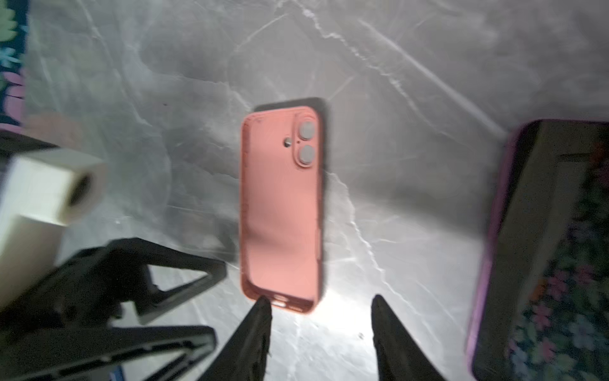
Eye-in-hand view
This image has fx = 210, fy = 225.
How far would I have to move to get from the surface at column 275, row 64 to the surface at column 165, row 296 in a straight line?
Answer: About 0.192 metres
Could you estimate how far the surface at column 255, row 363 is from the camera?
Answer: About 0.076 metres
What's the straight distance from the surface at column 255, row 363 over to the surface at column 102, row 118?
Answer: About 0.351 metres
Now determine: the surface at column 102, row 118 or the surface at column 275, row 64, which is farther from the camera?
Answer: The surface at column 102, row 118
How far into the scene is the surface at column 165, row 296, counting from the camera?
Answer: About 0.161 metres
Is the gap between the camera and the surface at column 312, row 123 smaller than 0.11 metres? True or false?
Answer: False
